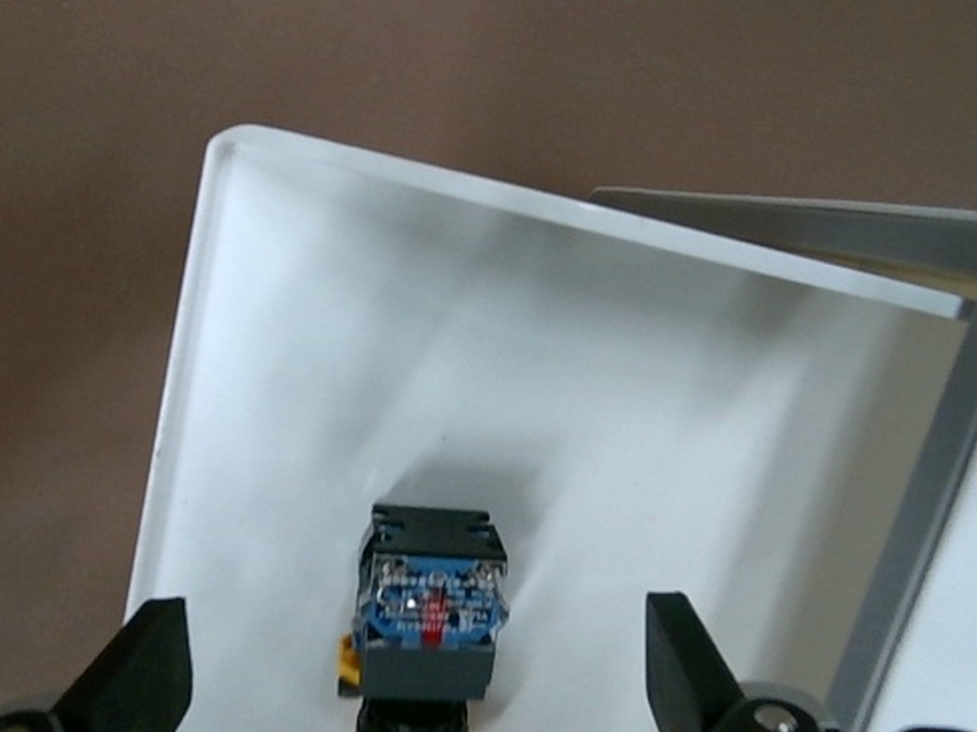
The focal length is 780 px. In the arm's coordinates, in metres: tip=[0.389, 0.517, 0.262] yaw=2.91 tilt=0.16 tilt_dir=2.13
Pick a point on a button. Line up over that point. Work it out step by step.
Button: at (424, 636)
Going straight down, the gripper lands at: (407, 520)
Gap right in the image ≈ 0.003 m
Gap up in the image ≈ -0.026 m
Image right, in the arm's axes = (cos(yaw), sin(yaw)) = (cos(2.91), sin(2.91)) = (-0.973, 0.230)
Image up, in the arm's axes = (-sin(yaw), cos(yaw)) = (-0.230, -0.973)
Move = gap right × image right + gap up × image up = 0.003 × (-0.973, 0.230) + (-0.026) × (-0.230, -0.973) = (0.003, 0.026) m
Goal = tip + move = (0.389, 0.517) + (0.003, 0.026) = (0.392, 0.543) m
Length of the move = √(0.003² + 0.026²) = 0.026 m
Lined up to begin with (within 0.02 m)? 0.026 ≥ 0.02, so no
